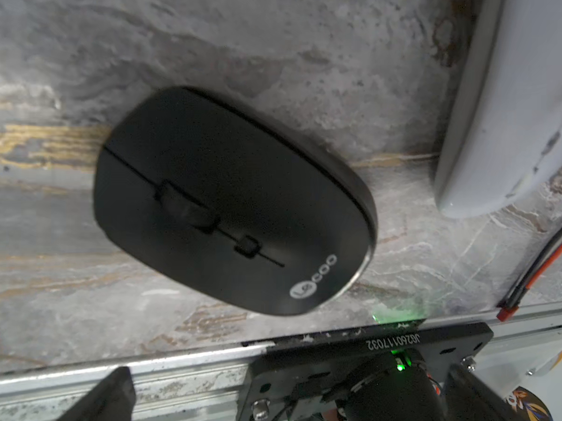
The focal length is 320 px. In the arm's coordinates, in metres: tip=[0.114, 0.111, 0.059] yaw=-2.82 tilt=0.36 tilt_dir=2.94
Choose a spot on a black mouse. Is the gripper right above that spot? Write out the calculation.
Black mouse: pixel (232, 203)
Going straight down, the gripper lands at: (272, 308)
Offset right in the picture ≈ -0.009 m
Offset up in the picture ≈ 0.044 m
Picture right, in the arm's axes = (cos(yaw), sin(yaw)) = (cos(-2.82), sin(-2.82)) = (-0.949, -0.316)
Picture up, in the arm's axes = (-sin(yaw), cos(yaw)) = (0.316, -0.949)
Move = offset right * picture right + offset up * picture up = -0.009 * (-0.949, -0.316) + 0.044 * (0.316, -0.949) = (0.022, -0.039) m
Target = tip + move = (0.114, 0.111) + (0.022, -0.039) = (0.136, 0.072) m
Length of the move = sqrt(0.022^2 + (-0.039)^2) = 0.045 m
Lined up (within 0.02 m)? 0.045 >= 0.02, so no
